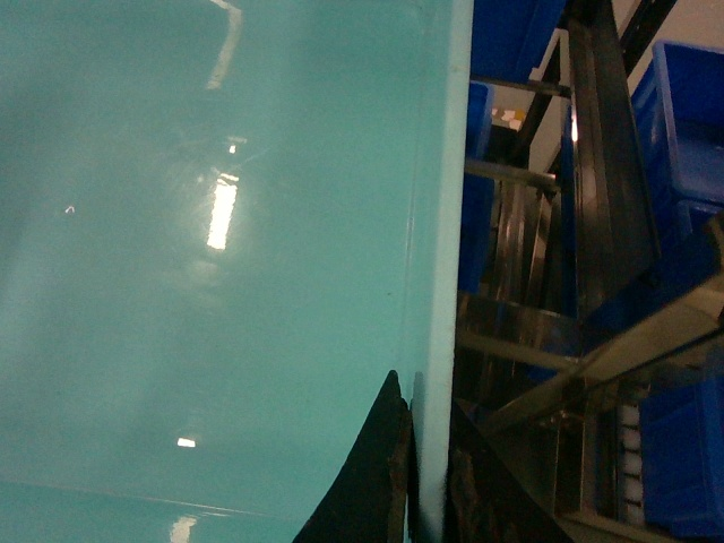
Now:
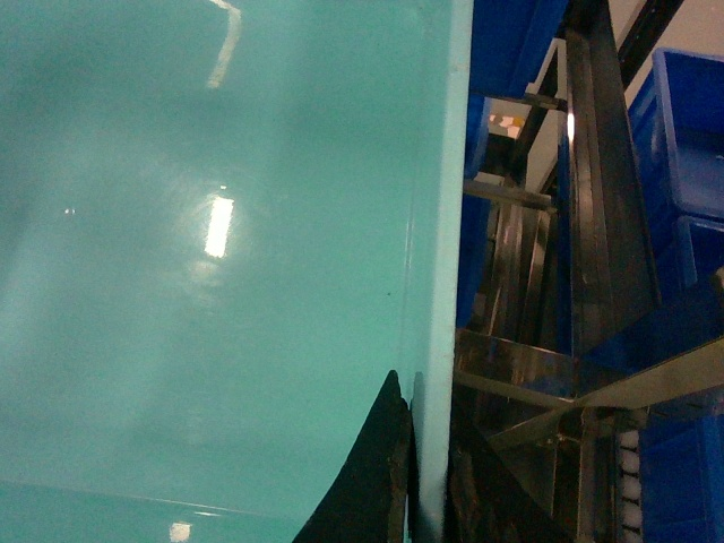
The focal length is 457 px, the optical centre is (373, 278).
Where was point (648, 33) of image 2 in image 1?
[648, 24]
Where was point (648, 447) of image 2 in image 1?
[649, 423]
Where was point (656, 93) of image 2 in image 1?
[656, 84]
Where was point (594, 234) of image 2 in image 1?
[596, 210]
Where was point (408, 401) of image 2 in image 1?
on the gripper
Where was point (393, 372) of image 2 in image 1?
on the gripper
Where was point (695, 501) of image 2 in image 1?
[694, 470]
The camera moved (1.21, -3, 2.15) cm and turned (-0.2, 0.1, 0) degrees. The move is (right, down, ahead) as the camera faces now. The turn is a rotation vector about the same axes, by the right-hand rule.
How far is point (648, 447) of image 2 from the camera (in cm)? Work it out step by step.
Same point in image 1: (649, 423)
Lens distortion: small
Corrected for the turn = (649, 423) rotated by (0.2, -0.1, 0) degrees = (648, 421)
Disparity in y = 421 - 447 = -26 px
Pixels from centre = 421 - 278 = 143 px
Depth = (focal length × move down - pixels from centre × move ahead) / disparity = (457 × (-3) - 143 × 2.15) / (-26) = (-1371 - 307.45) / (-26) = -1678.45 / (-26) = 64.6 cm
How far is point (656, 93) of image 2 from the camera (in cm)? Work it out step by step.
Same point in image 1: (656, 84)
Lens distortion: small
Corrected for the turn = (656, 84) rotated by (0.2, -0.1, 0) degrees = (655, 82)
Disparity in y = 82 - 93 = -11 px
Pixels from centre = 82 - 278 = -196 px
Depth = (focal length × move down - pixels from centre × move ahead) / disparity = (457 × (-3) - (-196) × 2.15) / (-11) = (-1371 - (-421.4)) / (-11) = -949.6 / (-11) = 86.3 cm
